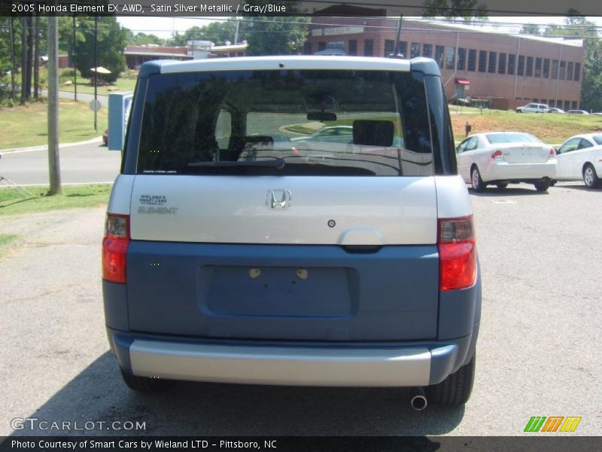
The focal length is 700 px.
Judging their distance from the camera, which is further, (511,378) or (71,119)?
(71,119)

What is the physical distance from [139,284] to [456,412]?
82.2 inches

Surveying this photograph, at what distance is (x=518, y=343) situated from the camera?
5750mm

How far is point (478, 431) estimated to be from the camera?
13.3 feet

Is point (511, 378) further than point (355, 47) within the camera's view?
No

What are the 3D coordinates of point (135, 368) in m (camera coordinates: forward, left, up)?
(3.71, 0.87, -0.75)

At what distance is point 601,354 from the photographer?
17.9ft

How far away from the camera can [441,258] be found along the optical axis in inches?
141

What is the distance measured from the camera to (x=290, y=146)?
3.83 m

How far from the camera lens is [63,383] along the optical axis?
4844 millimetres

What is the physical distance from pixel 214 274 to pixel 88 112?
59.8 metres

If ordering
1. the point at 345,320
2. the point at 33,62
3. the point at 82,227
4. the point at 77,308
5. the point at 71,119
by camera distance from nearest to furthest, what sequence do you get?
the point at 345,320
the point at 77,308
the point at 82,227
the point at 71,119
the point at 33,62

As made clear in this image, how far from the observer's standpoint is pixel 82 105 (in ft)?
209

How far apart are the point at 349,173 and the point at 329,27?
6795 centimetres

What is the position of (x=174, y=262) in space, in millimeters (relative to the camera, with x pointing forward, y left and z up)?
(3662, 659, -190)

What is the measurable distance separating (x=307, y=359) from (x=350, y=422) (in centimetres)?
90

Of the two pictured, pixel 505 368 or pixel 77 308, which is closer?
pixel 505 368

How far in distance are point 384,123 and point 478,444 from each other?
1.83 m

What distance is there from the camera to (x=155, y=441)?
3928mm

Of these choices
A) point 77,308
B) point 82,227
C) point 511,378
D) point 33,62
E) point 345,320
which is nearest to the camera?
point 345,320

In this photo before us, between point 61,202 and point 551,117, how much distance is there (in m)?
47.6

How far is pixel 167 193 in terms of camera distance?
3.71m

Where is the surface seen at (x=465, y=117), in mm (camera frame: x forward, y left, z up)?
(52562, -12271, 8059)
